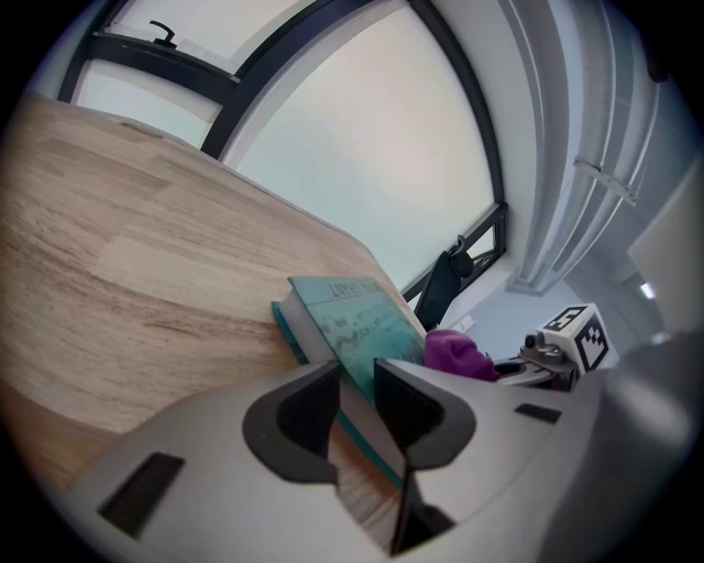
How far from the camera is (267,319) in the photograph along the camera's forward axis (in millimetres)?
125

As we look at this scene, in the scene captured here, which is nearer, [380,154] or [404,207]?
[380,154]

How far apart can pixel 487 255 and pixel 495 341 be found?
1.020 m

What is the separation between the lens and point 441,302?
890 mm

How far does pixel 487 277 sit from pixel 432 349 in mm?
2188

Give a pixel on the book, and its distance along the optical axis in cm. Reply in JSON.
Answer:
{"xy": [358, 319], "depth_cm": 15.1}

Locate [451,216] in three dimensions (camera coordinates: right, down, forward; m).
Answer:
(0.732, -0.489, 1.066)

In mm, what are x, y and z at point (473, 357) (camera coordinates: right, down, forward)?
(127, 79, 142)

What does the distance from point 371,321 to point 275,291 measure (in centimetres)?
9.9

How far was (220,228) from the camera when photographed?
0.151 m

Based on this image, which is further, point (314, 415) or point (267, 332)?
point (267, 332)

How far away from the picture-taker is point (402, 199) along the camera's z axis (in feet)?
2.857

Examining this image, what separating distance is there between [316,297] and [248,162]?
74.2 centimetres

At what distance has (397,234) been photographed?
41.37 inches

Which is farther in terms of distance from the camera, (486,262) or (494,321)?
(486,262)

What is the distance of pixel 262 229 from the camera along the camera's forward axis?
8.18 inches

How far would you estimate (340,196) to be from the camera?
0.758m

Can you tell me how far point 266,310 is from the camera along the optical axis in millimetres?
130
